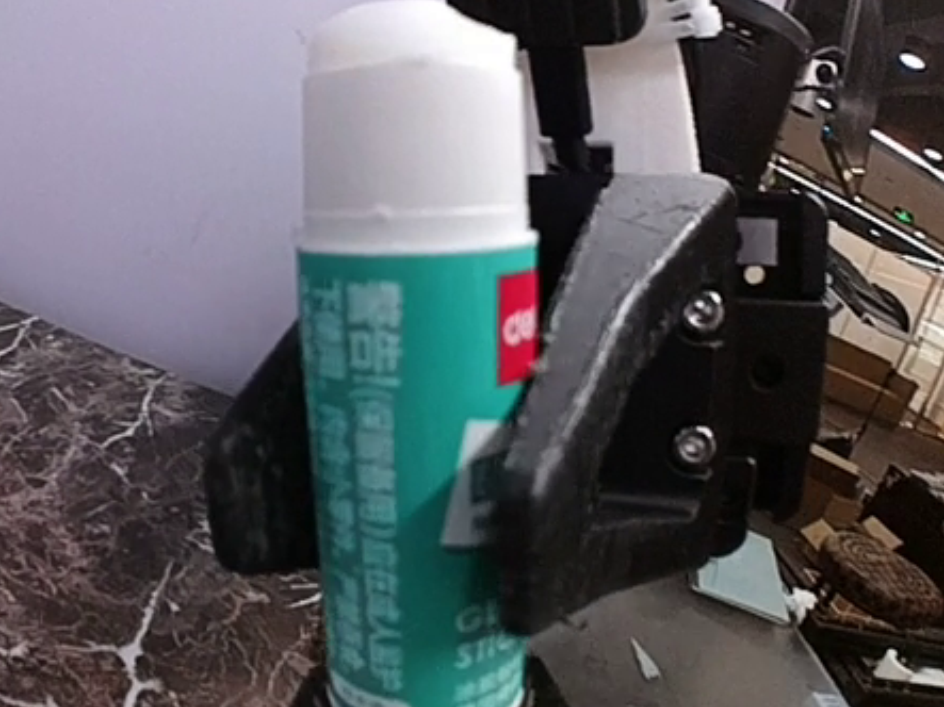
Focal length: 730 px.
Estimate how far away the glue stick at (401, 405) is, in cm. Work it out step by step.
True size ≈ 1.9 cm
Edge pixels: (309, 408), (513, 402)
Size in the image = √((513 - 309)² + (408 - 402)²) = 204 px
Depth = focal length · true size / size in the image = 730 · 1.9 / 204 = 6.8 cm
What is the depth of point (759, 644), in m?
0.62
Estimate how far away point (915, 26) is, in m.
3.24
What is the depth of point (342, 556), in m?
0.07
